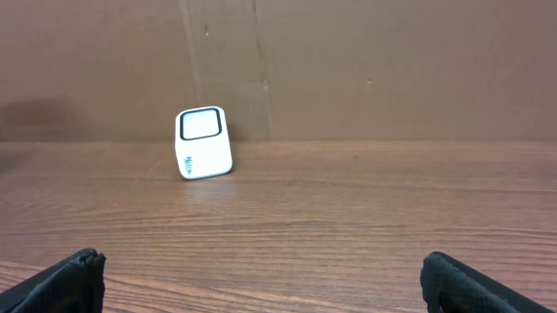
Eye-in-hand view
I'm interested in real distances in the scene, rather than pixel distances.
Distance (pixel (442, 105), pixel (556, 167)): 18 cm
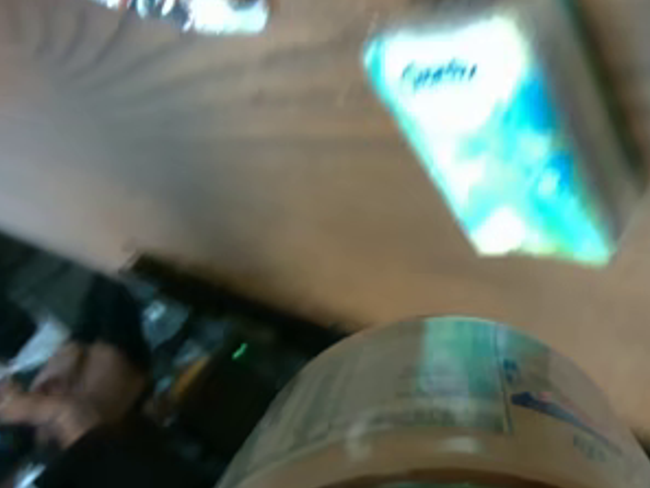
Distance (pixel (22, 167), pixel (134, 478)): 28 cm
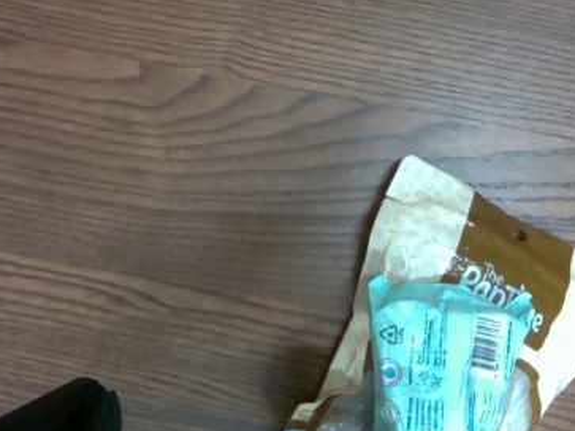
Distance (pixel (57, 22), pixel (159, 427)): 24 cm
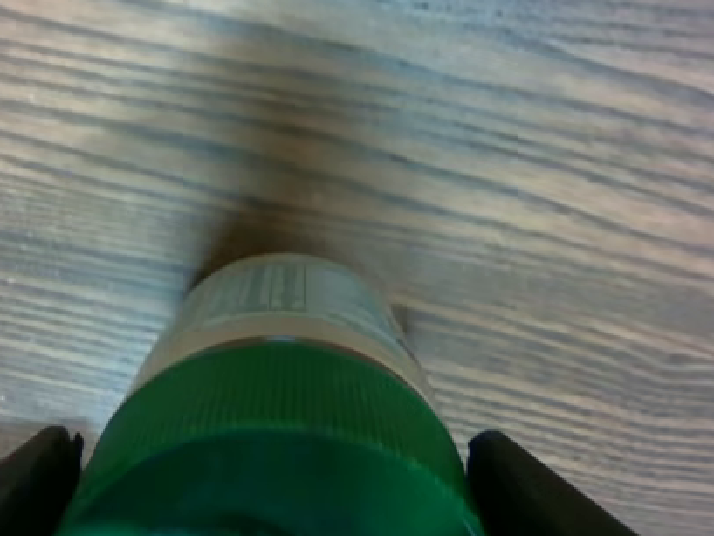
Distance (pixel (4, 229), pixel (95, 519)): 11 cm
